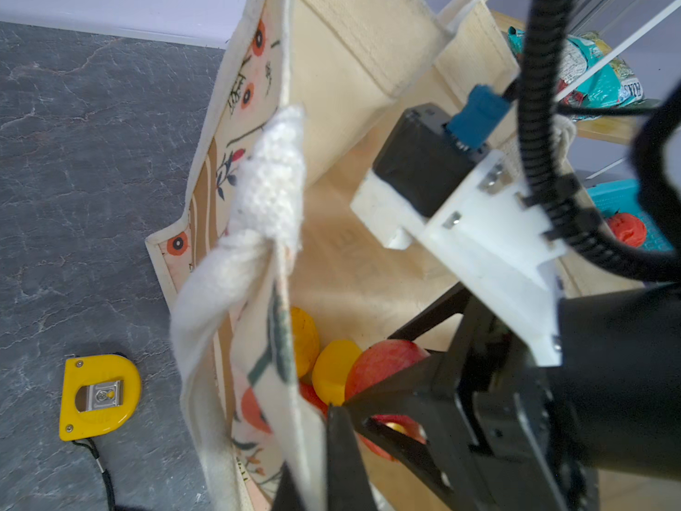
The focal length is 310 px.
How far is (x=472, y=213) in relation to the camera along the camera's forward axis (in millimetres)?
108

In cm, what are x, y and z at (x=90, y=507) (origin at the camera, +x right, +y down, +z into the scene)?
(-19.5, 18.3, 22.8)

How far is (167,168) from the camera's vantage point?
1.148 feet

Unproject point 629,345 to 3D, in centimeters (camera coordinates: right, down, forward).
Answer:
(8.2, 2.4, 9.7)

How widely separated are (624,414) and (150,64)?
52.4 centimetres

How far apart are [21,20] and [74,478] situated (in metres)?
0.474

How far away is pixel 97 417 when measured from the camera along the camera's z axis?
0.756 ft

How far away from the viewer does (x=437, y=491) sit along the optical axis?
13.3 cm

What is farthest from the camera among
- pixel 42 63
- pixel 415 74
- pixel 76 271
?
pixel 42 63

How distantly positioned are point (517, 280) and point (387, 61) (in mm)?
109

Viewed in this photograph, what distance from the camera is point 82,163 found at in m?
0.312

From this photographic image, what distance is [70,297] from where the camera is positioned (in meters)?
0.268

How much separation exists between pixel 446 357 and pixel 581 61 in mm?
468

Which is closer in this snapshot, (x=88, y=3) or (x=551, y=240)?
(x=551, y=240)

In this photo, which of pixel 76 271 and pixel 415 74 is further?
pixel 76 271

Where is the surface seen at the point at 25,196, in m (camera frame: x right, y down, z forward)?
(-0.310, -0.054, 0.280)

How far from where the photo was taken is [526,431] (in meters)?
0.091

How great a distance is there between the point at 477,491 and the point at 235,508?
0.302 feet

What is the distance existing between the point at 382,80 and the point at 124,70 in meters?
0.390

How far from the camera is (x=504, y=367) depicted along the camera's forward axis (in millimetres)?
102

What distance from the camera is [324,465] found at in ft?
0.210

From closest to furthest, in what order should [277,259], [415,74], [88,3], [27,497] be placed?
[277,259]
[415,74]
[27,497]
[88,3]

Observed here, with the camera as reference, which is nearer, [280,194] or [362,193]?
[280,194]
